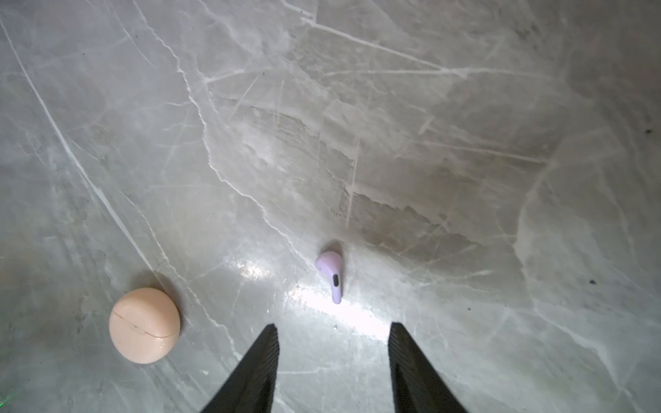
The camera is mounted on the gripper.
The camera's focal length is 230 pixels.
Projected onto the approach axis, the distance from the fingertips to the lavender earbud @ column 329, row 261 comes to 52 mm.
